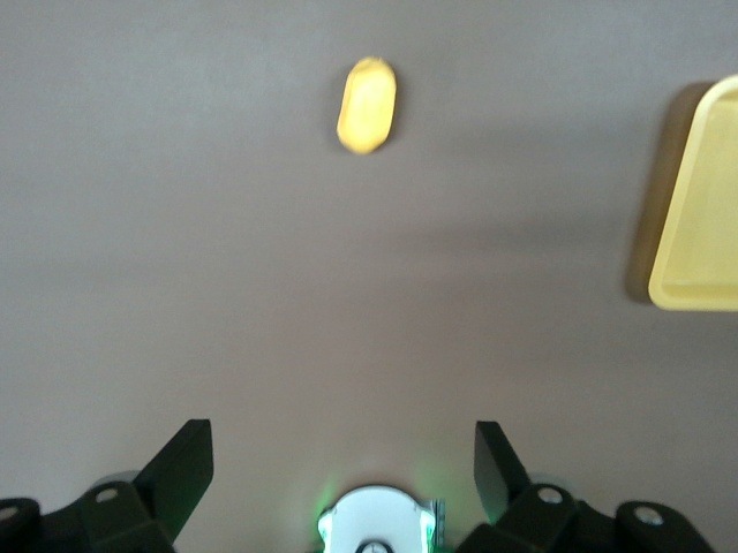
Query: Roughly how far is pixel [112, 83] from pixel [409, 43] in the actual scene (inches)? A rough figure will do. Tell me briefly.
Result: Just about 13 inches.
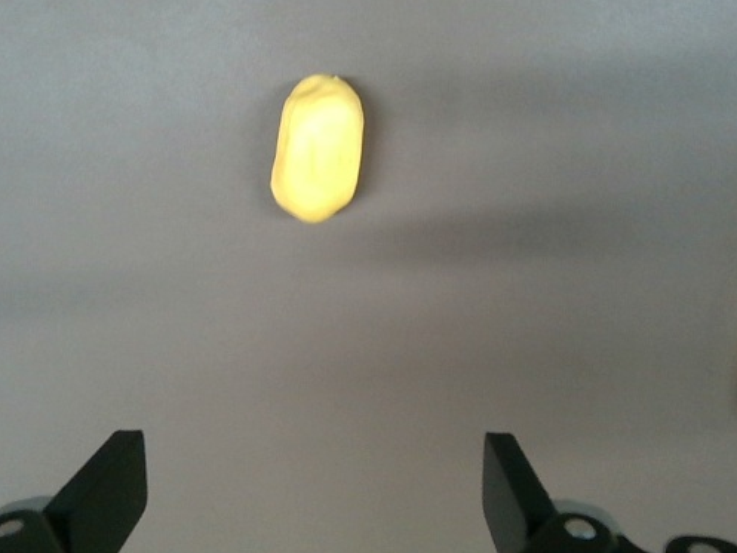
Query: Roughly how far is pixel [429, 169] from pixel [719, 221] in the actual scene (inches)? A rough figure will do. Tell me briefly.
Result: Just about 8 inches.
